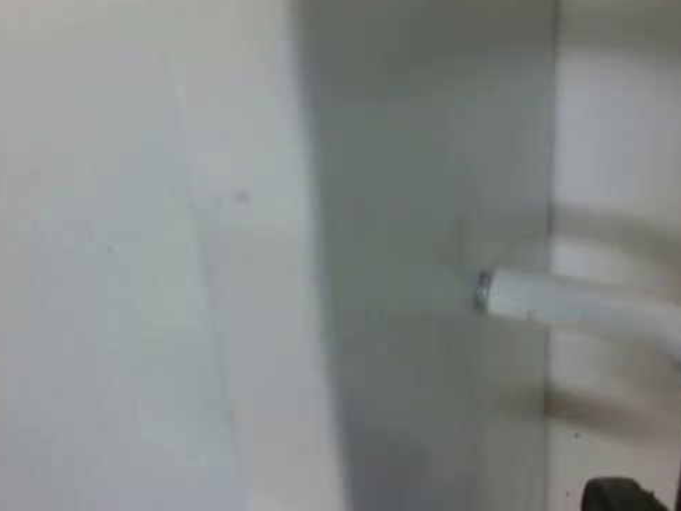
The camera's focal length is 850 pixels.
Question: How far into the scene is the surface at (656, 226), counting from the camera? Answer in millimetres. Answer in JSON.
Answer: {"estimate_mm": 123}

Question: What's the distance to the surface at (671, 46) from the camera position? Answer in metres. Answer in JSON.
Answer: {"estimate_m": 0.114}

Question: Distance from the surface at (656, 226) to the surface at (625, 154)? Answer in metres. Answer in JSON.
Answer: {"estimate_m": 0.011}

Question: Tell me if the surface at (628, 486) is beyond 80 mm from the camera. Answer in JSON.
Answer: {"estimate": true}

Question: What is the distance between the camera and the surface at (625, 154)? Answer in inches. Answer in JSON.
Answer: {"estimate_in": 4.8}

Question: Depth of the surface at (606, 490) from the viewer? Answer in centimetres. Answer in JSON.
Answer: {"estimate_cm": 11.1}

